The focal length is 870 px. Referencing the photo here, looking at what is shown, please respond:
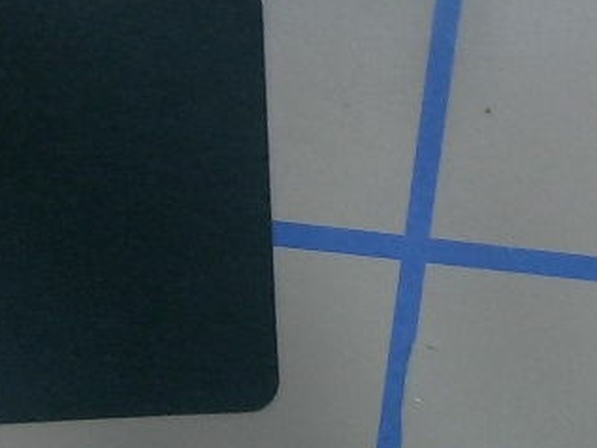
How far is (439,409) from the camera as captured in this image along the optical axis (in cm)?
33.9

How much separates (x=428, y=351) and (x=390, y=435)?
0.037m

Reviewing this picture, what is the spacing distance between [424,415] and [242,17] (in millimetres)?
168

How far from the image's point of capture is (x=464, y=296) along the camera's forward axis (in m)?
0.335

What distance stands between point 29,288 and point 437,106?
0.169 m

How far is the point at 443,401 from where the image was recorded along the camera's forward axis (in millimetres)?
338

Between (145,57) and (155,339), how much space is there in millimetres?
106

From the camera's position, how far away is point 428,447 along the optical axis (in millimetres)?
340

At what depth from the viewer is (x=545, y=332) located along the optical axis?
33.5 centimetres

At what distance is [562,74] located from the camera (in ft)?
1.075

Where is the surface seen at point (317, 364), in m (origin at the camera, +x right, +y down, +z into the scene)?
(0.007, 0.055, 0.340)

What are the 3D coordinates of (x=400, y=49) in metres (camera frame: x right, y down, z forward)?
(0.039, -0.066, 0.331)

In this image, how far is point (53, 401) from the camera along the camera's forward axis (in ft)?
1.130

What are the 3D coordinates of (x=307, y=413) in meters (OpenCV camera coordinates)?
(0.004, 0.074, 0.341)

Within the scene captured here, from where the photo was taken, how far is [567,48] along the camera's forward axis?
1.073ft

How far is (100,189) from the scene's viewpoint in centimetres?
33.8

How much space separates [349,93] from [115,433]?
0.524 feet

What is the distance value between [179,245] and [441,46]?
12.5 centimetres
